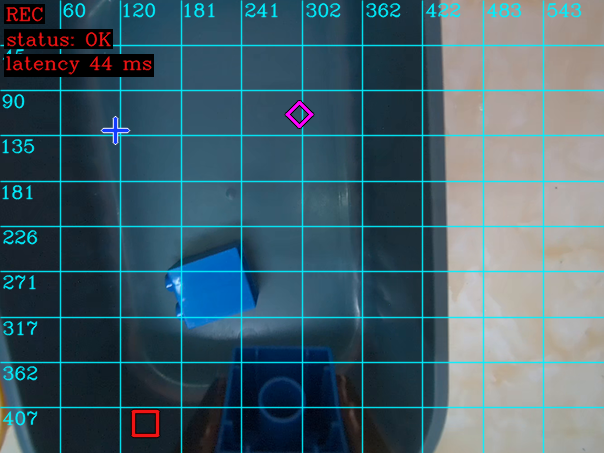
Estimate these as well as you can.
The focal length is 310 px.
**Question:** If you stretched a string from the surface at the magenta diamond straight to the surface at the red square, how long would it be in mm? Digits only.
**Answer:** 173

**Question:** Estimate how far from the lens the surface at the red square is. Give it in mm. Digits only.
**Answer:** 156

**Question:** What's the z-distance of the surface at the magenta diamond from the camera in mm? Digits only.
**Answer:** 160

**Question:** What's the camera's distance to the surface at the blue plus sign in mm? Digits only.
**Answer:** 153

